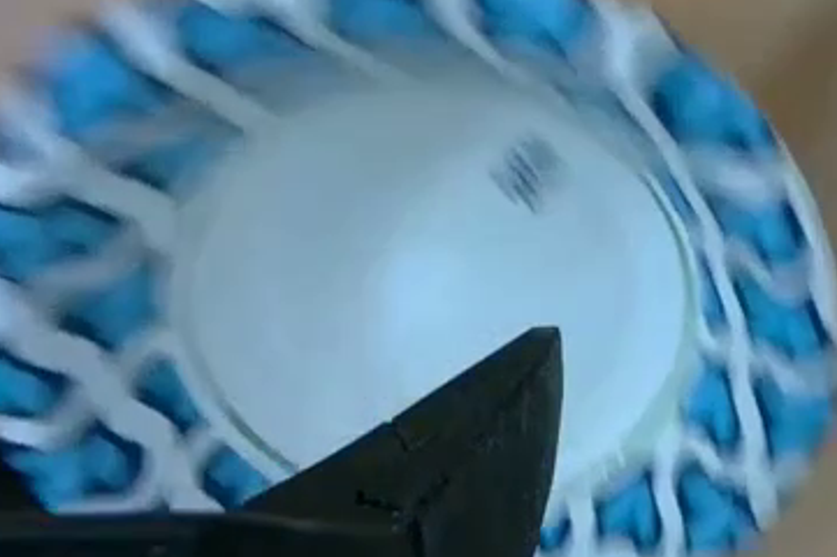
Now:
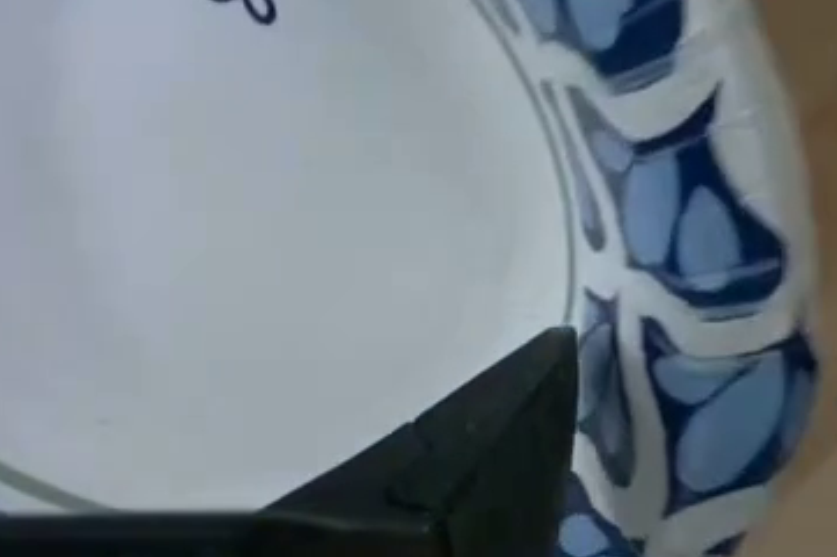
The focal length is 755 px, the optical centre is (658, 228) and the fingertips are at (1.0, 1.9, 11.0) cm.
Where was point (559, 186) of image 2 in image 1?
[685, 287]
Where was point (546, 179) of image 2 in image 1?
[676, 284]
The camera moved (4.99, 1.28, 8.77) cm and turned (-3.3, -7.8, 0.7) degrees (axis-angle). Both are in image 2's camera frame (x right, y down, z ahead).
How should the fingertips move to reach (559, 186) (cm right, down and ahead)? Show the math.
Same point in image 1: (685, 287)
Lens distortion: small
With the camera's turn undone = (685, 287) rotated by (3.3, 7.8, -0.7) degrees = (789, 243)
Shift in x = 789 - 559 = 230 px
Pixels from centre = 789 - 658 = 131 px
Depth = (focal length * move right - pixels from centre * move ahead) / shift = (755 * 4.99 - 131 * 8.77) / 230 = (3767.45 - 1148.87) / 230 = 2618.58 / 230 = 11.4 cm
Right of the camera = (x - centre x) * depth / focal length = (559 - 658) * 11.4 / 755 = -1.5 cm
Down from the camera = (y - centre y) * depth / focal length = (186 - 228) * 11.4 / 755 = -0.6 cm
From the fingertips = (right, down, depth) - fingertips = (-1.5, -0.6, 11.4) - (1.0, 1.9, 11.0) = (-2.5, -2.5, 0.4) cm
Is that point where the fingertips would close? no
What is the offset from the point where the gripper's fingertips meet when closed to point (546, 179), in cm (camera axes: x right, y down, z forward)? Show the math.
Same point in image 1: (676, 284)
Lens distortion: small
With the camera's turn undone = (676, 284) rotated by (3.3, 7.8, -0.7) degrees = (780, 240)
Shift in x = 780 - 546 = 234 px
Pixels from centre = 780 - 658 = 122 px
Depth = (focal length * move right - pixels from centre * move ahead) / shift = (755 * 4.99 - 122 * 8.77) / 234 = (3767.45 - 1069.94) / 234 = 2697.51 / 234 = 11.5 cm
Right of the camera = (x - centre x) * depth / focal length = (546 - 658) * 11.5 / 755 = -1.7 cm
Down from the camera = (y - centre y) * depth / focal length = (179 - 228) * 11.5 / 755 = -0.7 cm
From the fingertips = (right, down, depth) - fingertips = (-1.7, -0.7, 11.5) - (1.0, 1.9, 11.0) = (-2.7, -2.6, 0.5) cm
Is that point where the fingertips would close? no
